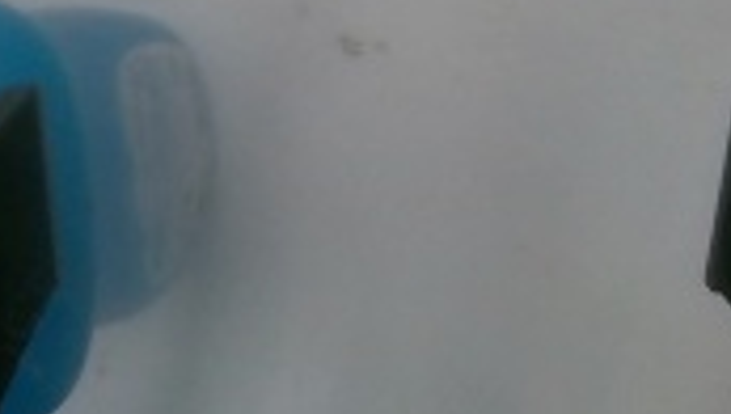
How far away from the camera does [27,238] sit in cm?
9.9

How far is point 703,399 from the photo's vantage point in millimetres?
333

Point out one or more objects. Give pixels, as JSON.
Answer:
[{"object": "bottle", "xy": [120, 158]}]

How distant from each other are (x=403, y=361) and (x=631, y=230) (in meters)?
0.090

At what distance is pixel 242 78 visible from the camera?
311mm

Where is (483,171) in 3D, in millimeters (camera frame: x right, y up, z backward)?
(40, 13, -318)

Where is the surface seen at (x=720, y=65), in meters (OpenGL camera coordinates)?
(0.118, 0.048, -0.314)

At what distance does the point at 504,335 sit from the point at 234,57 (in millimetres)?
134

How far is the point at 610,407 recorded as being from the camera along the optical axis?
1.090 ft

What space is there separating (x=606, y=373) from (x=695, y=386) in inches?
1.20

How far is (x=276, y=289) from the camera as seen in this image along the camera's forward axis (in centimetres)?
32.3

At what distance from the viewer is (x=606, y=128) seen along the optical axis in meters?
0.317

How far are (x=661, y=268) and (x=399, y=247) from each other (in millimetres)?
89

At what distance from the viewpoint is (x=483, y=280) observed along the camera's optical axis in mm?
324

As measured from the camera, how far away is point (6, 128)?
0.092 m
